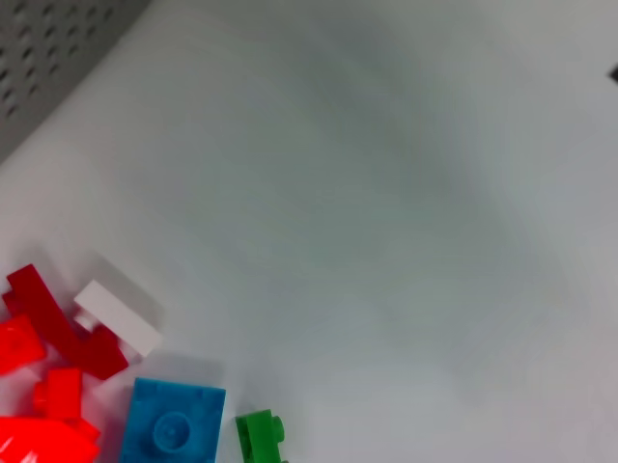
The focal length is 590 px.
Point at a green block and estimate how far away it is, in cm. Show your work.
Pixel: (256, 437)
Edges: (238, 436), (284, 436)
Size in the image = 284 - 238 = 46 px
True size ≈ 1.7 cm
Depth = focal length * true size / size in the image = 590 * 1.7 / 46 = 21.8 cm
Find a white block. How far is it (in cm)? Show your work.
Pixel: (119, 319)
Edges: (83, 290), (154, 347)
Size in the image = sqrt((154 - 83)^2 + (347 - 290)^2) = 91 px
True size ≈ 3.1 cm
Depth = focal length * true size / size in the image = 590 * 3.1 / 91 = 20.1 cm
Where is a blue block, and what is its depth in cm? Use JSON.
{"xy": [175, 428], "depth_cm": 20.3}
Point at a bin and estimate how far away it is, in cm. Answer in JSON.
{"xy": [48, 58], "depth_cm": 18.8}
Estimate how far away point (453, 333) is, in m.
0.258
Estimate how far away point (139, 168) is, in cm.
23.5
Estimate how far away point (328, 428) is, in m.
0.228
